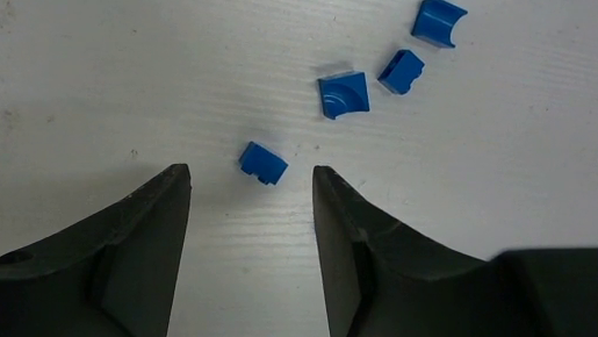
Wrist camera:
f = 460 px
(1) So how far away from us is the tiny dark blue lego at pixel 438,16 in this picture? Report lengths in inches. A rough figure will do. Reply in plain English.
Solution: The tiny dark blue lego at pixel 438,16 is at a depth of 7 in.
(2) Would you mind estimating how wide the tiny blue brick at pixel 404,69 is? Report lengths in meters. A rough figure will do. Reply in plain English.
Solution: The real width of the tiny blue brick at pixel 404,69 is roughly 0.01 m.
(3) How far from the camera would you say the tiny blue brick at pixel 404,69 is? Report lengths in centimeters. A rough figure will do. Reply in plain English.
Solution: Along the camera's viewing axis, the tiny blue brick at pixel 404,69 is 18 cm out.
